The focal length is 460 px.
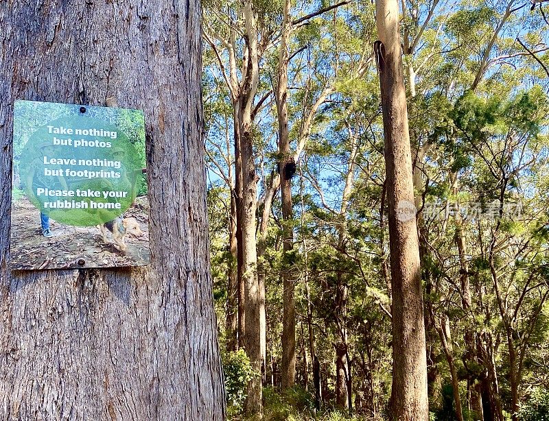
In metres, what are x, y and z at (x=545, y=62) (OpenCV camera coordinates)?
(6.35, -3.47, 10.88)

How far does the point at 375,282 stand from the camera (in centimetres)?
996

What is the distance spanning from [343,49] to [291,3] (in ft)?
7.06

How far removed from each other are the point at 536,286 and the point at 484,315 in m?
1.22

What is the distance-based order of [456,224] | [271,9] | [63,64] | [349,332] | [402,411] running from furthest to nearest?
[349,332] → [271,9] → [456,224] → [402,411] → [63,64]

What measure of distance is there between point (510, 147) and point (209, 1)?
720 centimetres

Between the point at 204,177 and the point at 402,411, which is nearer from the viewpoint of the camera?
the point at 204,177

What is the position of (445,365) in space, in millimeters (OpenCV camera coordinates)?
(3801, 3435, 10305)

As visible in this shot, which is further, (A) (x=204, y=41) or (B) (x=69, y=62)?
(A) (x=204, y=41)

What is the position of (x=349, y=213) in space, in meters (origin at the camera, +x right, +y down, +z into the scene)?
(1.51, 0.06, 9.32)

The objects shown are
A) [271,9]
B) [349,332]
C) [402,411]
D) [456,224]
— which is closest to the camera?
[402,411]

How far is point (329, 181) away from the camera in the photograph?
12594 mm

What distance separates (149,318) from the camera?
0.98 metres

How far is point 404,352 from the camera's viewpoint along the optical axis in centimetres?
513

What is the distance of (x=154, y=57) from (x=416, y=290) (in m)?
4.78

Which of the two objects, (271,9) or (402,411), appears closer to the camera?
(402,411)

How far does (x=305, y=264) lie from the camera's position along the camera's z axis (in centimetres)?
965

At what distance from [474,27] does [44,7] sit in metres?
12.6

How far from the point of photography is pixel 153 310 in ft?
3.26

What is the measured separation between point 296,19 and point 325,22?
3.25 feet

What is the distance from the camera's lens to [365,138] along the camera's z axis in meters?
8.77

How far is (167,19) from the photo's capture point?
112 centimetres

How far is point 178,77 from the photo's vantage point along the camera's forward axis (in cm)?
112
